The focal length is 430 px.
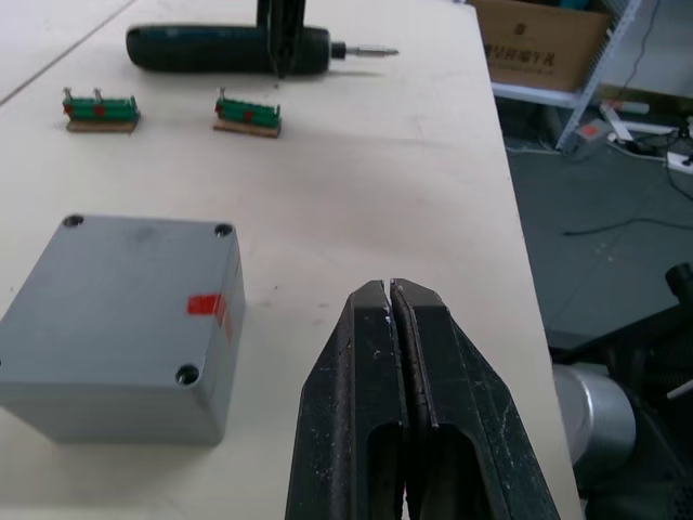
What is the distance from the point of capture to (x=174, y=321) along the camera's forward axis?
0.489ft

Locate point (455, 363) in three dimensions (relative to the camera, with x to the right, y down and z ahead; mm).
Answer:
(17, 16, 66)

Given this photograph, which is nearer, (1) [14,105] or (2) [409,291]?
(2) [409,291]

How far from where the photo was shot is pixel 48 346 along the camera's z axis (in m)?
0.138

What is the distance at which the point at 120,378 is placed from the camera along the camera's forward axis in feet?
0.438

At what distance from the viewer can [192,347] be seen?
0.471ft

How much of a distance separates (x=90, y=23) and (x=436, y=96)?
0.340 m

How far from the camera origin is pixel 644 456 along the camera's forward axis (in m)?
0.310

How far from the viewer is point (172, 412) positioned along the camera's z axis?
14.6cm

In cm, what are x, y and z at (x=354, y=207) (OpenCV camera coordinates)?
(0.5, -3.3, 27.8)

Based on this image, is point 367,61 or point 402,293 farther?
point 367,61

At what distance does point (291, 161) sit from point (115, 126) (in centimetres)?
12.8

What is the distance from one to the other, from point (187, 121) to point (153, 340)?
22.6 cm

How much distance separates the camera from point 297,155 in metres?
0.307

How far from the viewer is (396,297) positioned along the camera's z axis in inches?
3.27

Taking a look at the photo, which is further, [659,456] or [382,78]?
[382,78]
